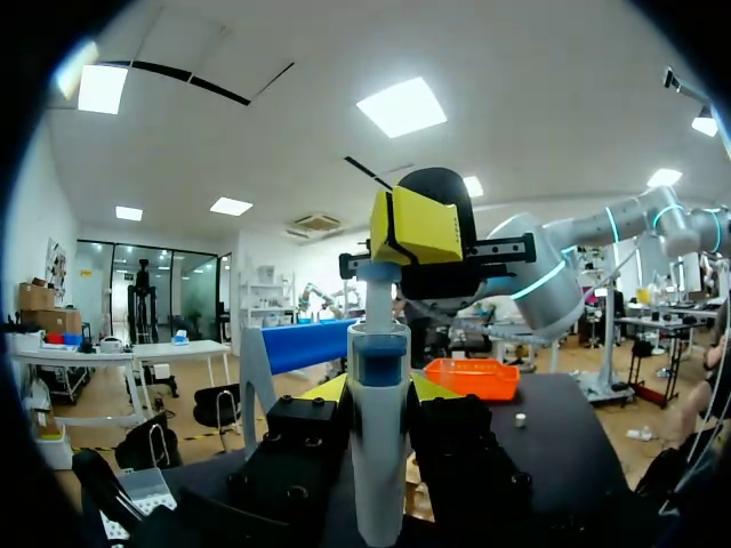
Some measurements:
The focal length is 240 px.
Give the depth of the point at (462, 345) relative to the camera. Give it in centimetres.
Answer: 262.2 cm
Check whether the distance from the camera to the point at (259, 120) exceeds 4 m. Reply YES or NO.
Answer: NO
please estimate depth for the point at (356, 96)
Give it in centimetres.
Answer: 148.9 cm
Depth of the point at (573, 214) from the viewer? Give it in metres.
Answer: 3.351 m
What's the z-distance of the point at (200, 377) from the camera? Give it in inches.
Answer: 103.5 in
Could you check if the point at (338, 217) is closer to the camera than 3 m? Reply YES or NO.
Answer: NO
